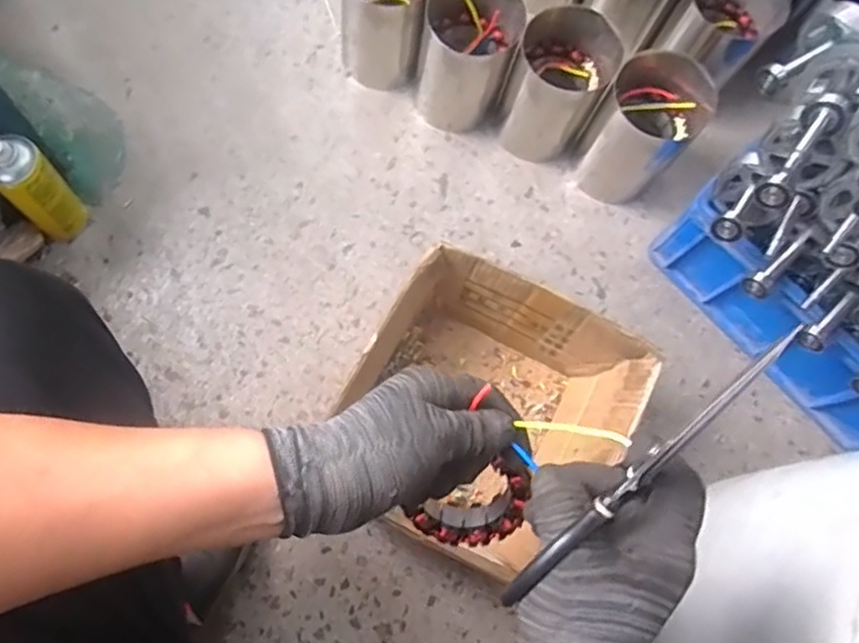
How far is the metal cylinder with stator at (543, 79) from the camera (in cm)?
87.4
